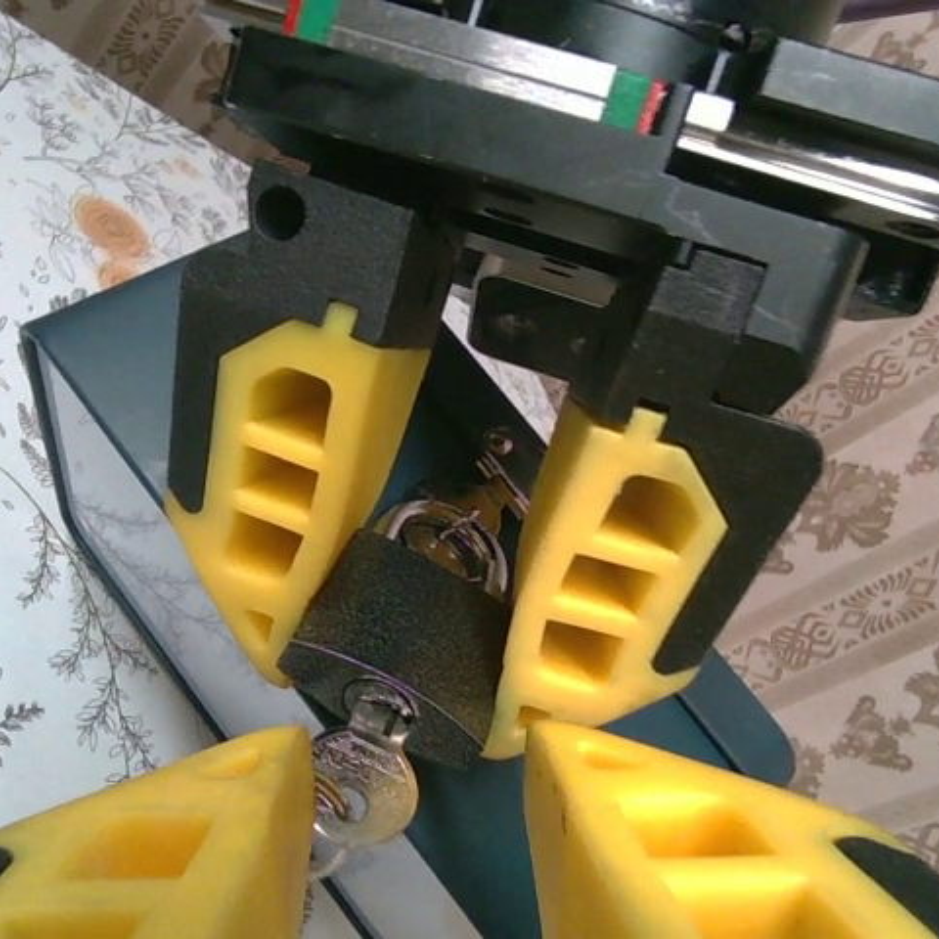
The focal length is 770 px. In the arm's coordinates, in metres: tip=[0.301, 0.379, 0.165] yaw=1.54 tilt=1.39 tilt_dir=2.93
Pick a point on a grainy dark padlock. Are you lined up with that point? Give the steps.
Grainy dark padlock: pixel (402, 630)
Where the gripper would land, going straight down: below the image
Error right in the image ≈ -0.001 m
Error up in the image ≈ 0.021 m
Image right, in the arm's axes = (cos(yaw), sin(yaw)) = (cos(1.54), sin(1.54)) = (0.031, 1.000)
Image up, in the arm's axes = (-sin(yaw), cos(yaw)) = (-1.000, 0.031)
Move = error right × image right + error up × image up = -0.001 × (0.031, 1.000) + 0.021 × (-1.000, 0.031) = (-0.021, 0.000) m
Target = tip + move = (0.301, 0.379) + (-0.021, 0.000) = (0.280, 0.379) m
Length of the move = √((-0.021)² + 0.000²) = 0.021 m
Lined up (within 0.02 m)? 0.021 ≥ 0.02, so no
